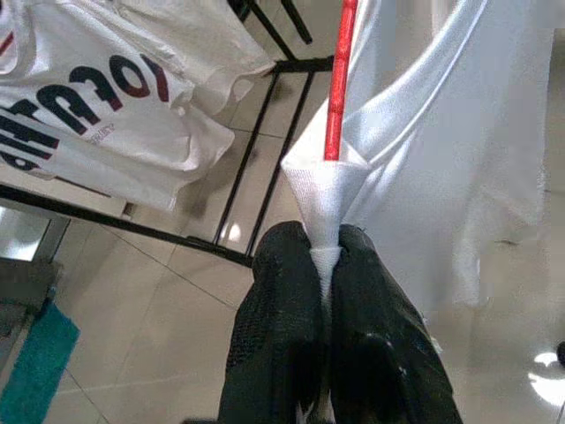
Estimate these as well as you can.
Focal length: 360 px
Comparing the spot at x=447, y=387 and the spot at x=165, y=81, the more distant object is the spot at x=165, y=81.
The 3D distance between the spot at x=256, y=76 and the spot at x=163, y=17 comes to 28.5cm.
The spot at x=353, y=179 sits 7.5cm from the camera.
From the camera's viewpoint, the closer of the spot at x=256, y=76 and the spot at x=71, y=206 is the spot at x=71, y=206.
